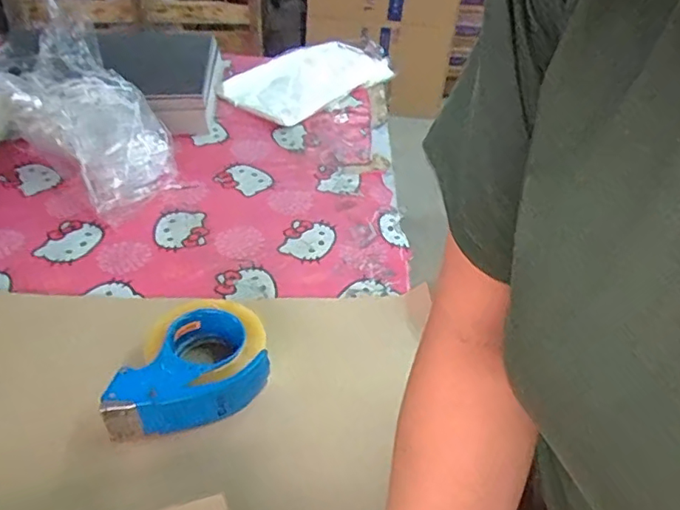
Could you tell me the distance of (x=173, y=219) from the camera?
791 mm

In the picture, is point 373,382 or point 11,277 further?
point 11,277

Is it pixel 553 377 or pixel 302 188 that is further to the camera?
pixel 302 188

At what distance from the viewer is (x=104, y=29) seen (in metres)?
2.12

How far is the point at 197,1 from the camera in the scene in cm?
219.6

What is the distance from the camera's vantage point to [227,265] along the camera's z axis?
29.09 inches

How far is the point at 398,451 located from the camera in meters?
0.36

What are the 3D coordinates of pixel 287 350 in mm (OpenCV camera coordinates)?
(-58, 107, 623)

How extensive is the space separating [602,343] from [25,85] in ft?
2.90

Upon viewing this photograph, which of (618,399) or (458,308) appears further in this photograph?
(458,308)

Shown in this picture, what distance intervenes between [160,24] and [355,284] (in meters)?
1.93

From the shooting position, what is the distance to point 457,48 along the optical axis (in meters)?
2.24

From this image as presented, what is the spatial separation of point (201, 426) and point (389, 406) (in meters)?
0.20

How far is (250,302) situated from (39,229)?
1.038ft

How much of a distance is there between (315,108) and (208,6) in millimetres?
1451

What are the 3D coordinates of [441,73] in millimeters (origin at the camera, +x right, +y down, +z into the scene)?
(443, -789, 2418)

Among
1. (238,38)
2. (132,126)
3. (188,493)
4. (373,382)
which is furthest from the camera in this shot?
(238,38)

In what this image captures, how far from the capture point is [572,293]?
21.5 cm

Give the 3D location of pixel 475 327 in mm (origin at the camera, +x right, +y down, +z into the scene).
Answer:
(82, 44, 337)

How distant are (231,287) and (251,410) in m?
0.19

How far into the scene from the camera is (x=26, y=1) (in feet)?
6.66

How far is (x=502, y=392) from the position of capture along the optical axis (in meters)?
0.34

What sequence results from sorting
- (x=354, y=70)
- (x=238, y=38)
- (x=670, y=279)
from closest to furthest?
(x=670, y=279), (x=354, y=70), (x=238, y=38)
